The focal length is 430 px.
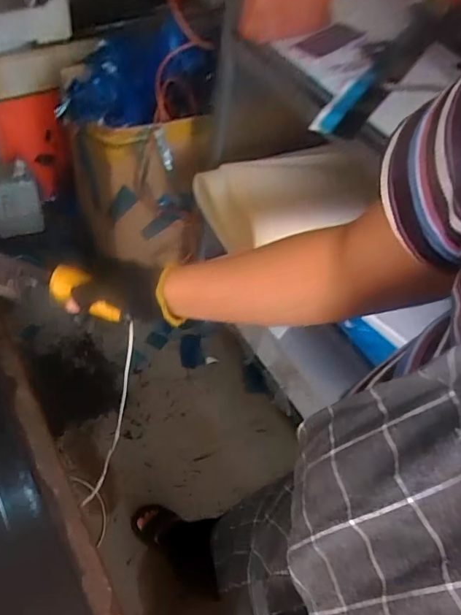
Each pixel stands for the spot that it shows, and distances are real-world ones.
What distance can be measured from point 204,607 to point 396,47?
128.5 cm

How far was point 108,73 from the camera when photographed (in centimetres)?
132.5

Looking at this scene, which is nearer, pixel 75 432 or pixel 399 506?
pixel 399 506

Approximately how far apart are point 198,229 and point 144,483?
852 mm

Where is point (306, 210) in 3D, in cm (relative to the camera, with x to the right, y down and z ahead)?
(16.8, -21.3, 128.4)

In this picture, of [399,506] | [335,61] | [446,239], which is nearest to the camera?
[399,506]

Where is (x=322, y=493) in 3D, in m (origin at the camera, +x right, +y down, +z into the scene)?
(0.049, 0.107, 0.237)

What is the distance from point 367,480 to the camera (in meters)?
0.22

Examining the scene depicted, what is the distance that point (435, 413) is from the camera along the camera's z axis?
21.2cm

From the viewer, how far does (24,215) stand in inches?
64.63

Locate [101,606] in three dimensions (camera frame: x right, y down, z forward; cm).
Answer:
(-12.5, 29.1, 34.8)

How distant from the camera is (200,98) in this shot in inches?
57.04

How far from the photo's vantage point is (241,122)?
1.38 metres

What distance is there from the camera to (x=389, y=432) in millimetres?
221

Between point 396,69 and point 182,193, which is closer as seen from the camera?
point 396,69

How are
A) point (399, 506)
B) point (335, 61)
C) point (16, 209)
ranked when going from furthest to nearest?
point (16, 209) > point (335, 61) > point (399, 506)

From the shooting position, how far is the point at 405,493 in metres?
0.20

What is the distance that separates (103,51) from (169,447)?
1.14 metres

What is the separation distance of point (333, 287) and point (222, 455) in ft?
3.36

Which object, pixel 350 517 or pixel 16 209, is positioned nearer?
pixel 350 517

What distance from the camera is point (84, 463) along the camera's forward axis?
1.20 metres

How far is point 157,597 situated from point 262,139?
1354 millimetres

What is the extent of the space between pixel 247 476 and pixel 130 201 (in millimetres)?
900
